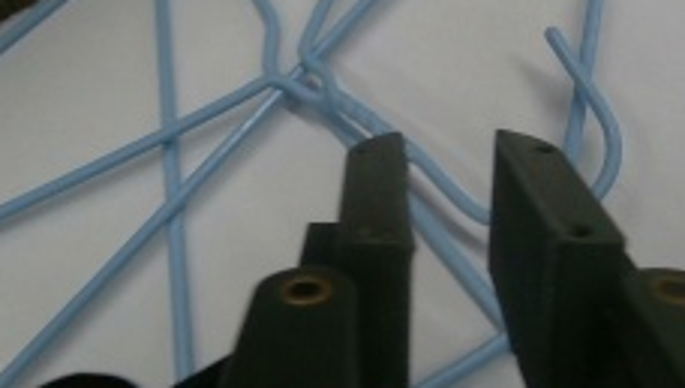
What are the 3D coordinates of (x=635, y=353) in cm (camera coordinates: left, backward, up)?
(-3.0, -6.5, -1.6)

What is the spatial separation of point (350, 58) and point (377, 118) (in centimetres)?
2.5

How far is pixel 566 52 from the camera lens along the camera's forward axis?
196mm

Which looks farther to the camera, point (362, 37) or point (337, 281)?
point (362, 37)

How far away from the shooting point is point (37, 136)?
0.223 metres

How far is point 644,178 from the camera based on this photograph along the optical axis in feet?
0.586

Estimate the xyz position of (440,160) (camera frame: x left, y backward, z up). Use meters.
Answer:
(-0.029, -0.193, 0.010)

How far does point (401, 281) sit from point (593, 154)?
128mm

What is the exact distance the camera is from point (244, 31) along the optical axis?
22.6cm

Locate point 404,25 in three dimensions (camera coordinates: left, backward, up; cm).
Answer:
(-2.1, -21.5, 5.6)

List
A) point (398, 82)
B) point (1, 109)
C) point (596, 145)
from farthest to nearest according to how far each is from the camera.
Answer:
point (1, 109) > point (398, 82) > point (596, 145)

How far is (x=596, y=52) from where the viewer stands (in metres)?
0.197

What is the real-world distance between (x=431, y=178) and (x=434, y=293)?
1.33 inches

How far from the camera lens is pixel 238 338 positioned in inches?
2.62

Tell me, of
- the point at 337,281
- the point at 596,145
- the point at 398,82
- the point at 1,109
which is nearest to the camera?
the point at 337,281

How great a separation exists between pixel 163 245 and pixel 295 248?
0.133 feet

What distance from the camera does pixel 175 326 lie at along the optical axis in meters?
0.186

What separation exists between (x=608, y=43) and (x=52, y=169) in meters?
0.182

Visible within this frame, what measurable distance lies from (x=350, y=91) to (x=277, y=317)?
0.148 metres

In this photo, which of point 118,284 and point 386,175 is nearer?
point 386,175

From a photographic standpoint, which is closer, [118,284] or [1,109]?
[118,284]

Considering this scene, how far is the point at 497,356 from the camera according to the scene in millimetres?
168

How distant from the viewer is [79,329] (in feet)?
0.633
